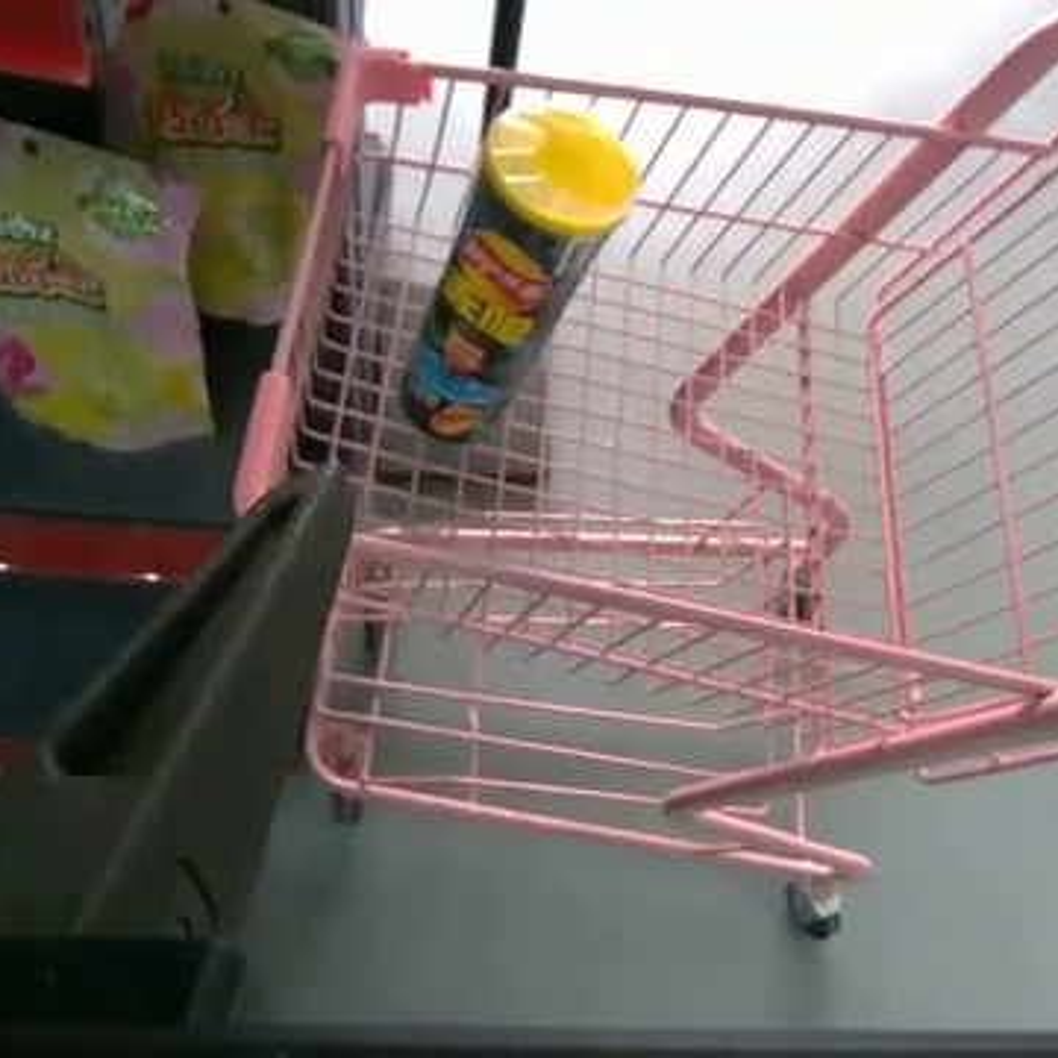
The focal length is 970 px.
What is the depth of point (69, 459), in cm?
61.8
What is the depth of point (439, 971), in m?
0.998
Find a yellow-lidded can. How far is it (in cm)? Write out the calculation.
Position in the image: (559, 177)
Opposite edges: (450, 253), (572, 296)
Size in pixels = √((572 - 450)² + (296 - 253)²) = 129 px
Actual size ≈ 6.1 cm
Distance = focal length · actual size / size in pixels = 970 · 6.1 / 129 = 45.9 cm
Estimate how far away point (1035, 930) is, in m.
1.220
